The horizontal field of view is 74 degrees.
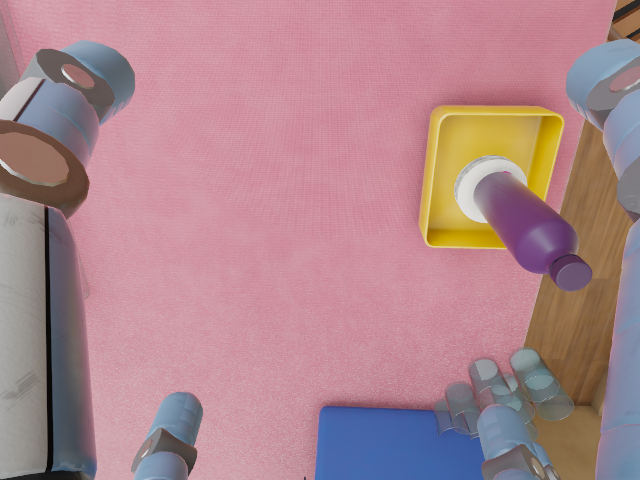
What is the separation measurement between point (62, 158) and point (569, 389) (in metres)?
2.25

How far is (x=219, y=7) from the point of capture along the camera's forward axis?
2.049ft

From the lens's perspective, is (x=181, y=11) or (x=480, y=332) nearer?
(x=181, y=11)

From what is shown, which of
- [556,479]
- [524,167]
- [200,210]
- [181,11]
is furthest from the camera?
[200,210]

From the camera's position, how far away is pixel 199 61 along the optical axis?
0.66 meters

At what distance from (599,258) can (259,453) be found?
1.40 m

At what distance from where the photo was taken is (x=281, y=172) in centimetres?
73.3

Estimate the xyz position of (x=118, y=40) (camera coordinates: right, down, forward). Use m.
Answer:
(-0.312, -0.309, 0.652)

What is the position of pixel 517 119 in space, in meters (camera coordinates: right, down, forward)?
(0.314, -0.191, 0.668)

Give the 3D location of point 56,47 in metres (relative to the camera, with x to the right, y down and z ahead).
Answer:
(-0.414, -0.303, 0.662)

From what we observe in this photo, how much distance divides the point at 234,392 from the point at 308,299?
1.043 ft

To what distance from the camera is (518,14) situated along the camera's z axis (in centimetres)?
60.8

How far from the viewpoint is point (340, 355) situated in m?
0.91

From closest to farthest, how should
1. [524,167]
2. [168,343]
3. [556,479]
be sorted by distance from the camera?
[556,479] < [524,167] < [168,343]

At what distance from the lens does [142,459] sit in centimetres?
17.6

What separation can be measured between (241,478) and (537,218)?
102.6 cm

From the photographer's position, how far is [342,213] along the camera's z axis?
2.496 feet

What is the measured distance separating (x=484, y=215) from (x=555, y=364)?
158.1 cm

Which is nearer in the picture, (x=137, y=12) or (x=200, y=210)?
(x=137, y=12)

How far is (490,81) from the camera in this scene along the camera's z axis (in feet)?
2.13

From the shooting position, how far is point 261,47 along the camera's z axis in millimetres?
646

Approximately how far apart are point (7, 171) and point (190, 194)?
71.5 cm
